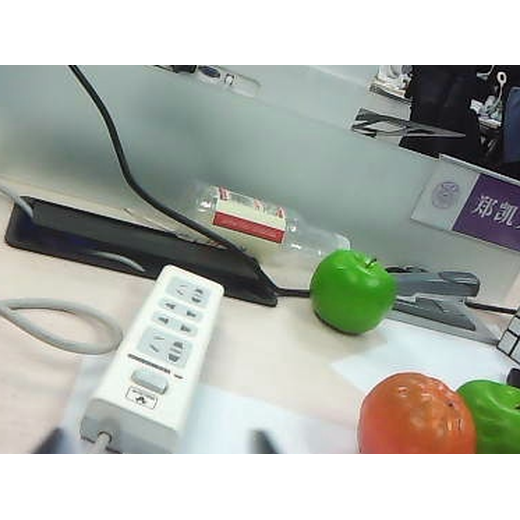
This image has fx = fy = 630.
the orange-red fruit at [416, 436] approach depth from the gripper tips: 20.8 centimetres
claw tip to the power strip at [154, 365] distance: 31.8 centimetres
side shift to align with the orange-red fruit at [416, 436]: 12.9 centimetres right
